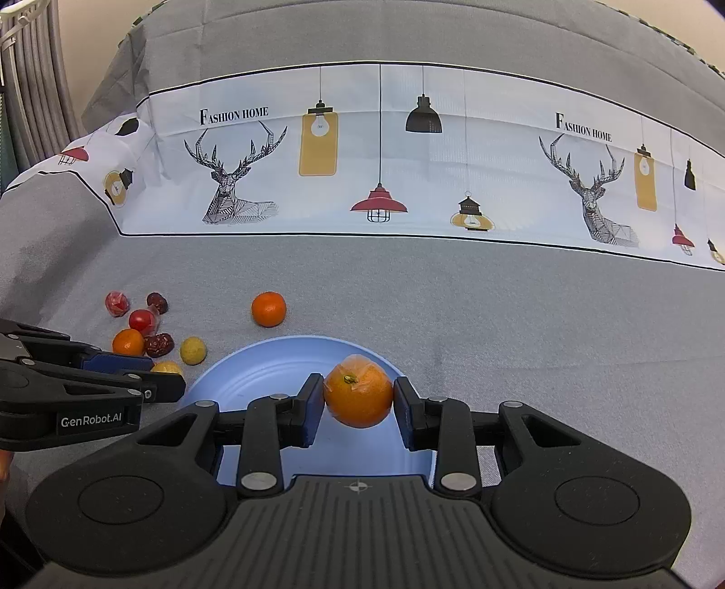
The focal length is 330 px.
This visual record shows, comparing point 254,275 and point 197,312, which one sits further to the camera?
point 254,275

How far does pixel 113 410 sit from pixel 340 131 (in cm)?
50.5

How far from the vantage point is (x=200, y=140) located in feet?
1.679

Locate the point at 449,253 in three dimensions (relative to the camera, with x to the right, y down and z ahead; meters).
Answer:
(0.115, -0.064, 0.417)

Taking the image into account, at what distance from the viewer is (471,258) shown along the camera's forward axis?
16.12 inches

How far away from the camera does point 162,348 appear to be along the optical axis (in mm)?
303

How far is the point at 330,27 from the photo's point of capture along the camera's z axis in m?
0.422

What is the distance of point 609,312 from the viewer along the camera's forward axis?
1.092 ft

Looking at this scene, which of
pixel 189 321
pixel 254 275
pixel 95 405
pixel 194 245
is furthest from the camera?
pixel 194 245

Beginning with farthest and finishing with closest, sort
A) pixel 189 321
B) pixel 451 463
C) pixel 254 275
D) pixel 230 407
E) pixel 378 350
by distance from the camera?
pixel 254 275 → pixel 189 321 → pixel 378 350 → pixel 230 407 → pixel 451 463

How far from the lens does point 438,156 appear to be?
48.6cm

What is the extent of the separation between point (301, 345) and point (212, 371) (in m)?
0.081

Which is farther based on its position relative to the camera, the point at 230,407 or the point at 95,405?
the point at 230,407

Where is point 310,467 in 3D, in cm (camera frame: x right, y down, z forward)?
(-3.5, 12.1, 22.9)

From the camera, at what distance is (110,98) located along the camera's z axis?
1.716 ft

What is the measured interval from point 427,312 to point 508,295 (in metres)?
0.102

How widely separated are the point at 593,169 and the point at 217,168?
66.3 centimetres

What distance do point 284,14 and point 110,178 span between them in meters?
0.399

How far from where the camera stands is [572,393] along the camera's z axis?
26.2 cm

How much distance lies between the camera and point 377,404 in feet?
0.439

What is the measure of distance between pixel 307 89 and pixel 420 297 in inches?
15.47

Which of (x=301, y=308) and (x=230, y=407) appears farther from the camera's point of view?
(x=301, y=308)

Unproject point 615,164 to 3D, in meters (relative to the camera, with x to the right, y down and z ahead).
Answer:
(0.468, -0.253, 0.451)
